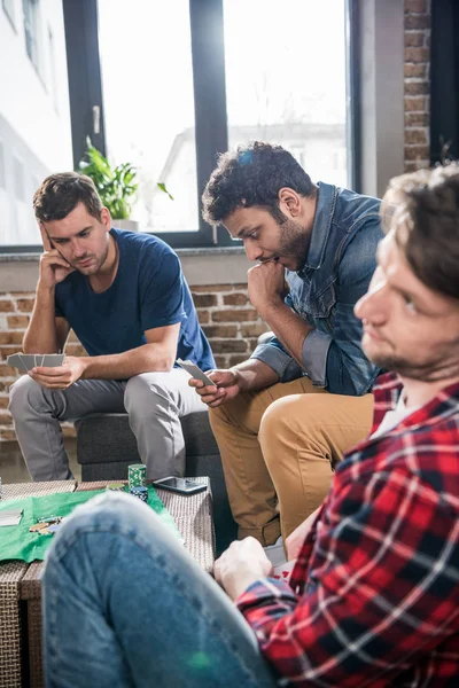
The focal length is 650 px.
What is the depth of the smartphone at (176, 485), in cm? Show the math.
Edges: (152, 483), (207, 488)
Physical size across the line of sight ≈ 14.8 cm
Size in pixels = √((207 - 152)² + (488 - 483)²) = 55 px
Depth = focal length · physical size / size in pixels = 650 · 14.8 / 55 = 174.9 cm
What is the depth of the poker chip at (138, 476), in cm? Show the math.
Edges: (137, 463), (137, 488)
Physical size across the line of sight ≈ 6.4 cm
Size in pixels = 488 - 463 = 25 px
Depth = focal length · physical size / size in pixels = 650 · 6.4 / 25 = 166.4 cm
